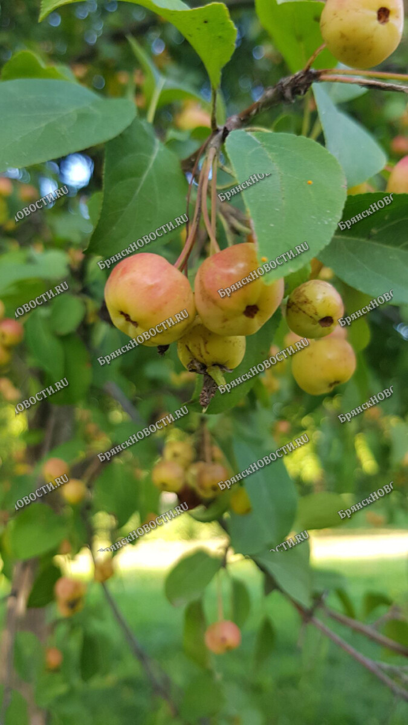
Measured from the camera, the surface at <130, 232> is 242 mm away.
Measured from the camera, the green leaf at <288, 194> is 191 mm away.
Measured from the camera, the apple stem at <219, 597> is 426 mm away.
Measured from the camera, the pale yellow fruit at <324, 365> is 255 mm away.
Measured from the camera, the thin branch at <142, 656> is 528 mm away.
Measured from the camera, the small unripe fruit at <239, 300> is 199 mm away.
